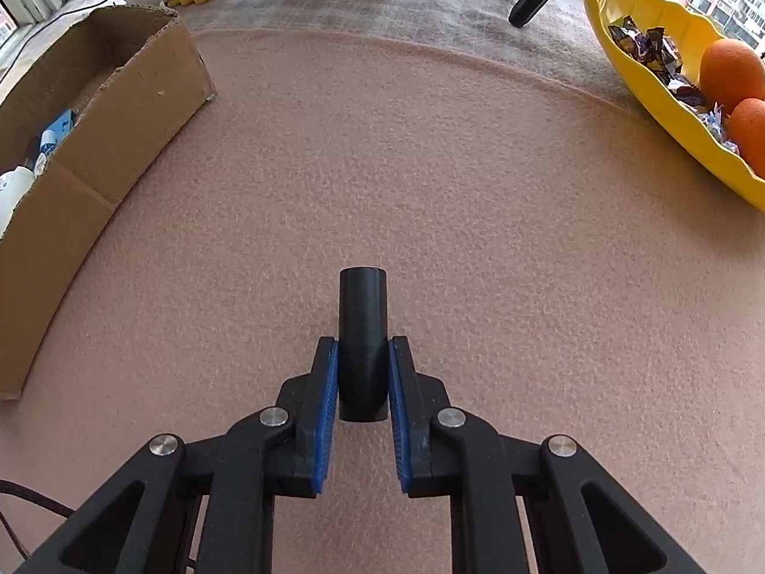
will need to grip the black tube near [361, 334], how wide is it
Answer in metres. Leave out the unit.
0.017

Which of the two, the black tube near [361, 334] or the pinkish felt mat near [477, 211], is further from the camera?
pinkish felt mat

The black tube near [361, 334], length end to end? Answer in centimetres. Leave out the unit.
5.4

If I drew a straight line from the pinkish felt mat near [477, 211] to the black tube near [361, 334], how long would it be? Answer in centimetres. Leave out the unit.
8.7

